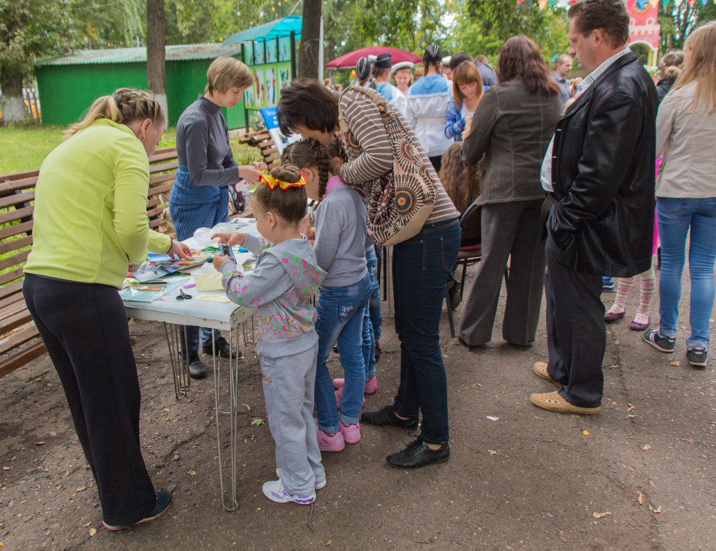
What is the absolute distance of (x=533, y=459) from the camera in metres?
2.73

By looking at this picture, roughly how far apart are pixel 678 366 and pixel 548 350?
37.2 inches

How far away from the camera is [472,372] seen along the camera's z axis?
11.9 ft

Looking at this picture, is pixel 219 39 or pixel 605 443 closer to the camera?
pixel 605 443

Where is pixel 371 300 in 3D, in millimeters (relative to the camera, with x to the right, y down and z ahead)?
(82, 157, 3444)

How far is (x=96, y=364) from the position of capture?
201 cm

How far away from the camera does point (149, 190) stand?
4646 mm

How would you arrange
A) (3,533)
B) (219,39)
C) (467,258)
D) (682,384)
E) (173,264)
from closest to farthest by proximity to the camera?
(3,533) → (173,264) → (682,384) → (467,258) → (219,39)

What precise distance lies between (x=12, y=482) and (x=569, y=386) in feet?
9.34

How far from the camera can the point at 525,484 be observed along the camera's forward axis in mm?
2545

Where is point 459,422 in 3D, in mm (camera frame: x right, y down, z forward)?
(558, 812, 3055)

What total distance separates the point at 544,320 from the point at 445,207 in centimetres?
242

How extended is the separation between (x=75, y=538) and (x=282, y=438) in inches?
35.7

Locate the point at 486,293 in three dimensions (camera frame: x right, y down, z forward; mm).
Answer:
(867, 124, 3743)

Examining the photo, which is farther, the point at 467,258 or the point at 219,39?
the point at 219,39

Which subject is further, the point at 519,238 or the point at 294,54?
the point at 294,54

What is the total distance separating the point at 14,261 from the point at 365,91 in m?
2.42

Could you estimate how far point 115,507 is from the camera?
2.18m

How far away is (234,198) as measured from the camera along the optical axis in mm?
4670

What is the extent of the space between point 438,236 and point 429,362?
0.58 metres

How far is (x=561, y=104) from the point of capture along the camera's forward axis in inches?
136

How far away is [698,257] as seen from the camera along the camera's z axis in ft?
11.7

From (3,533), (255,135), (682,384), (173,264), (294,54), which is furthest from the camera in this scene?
(294,54)
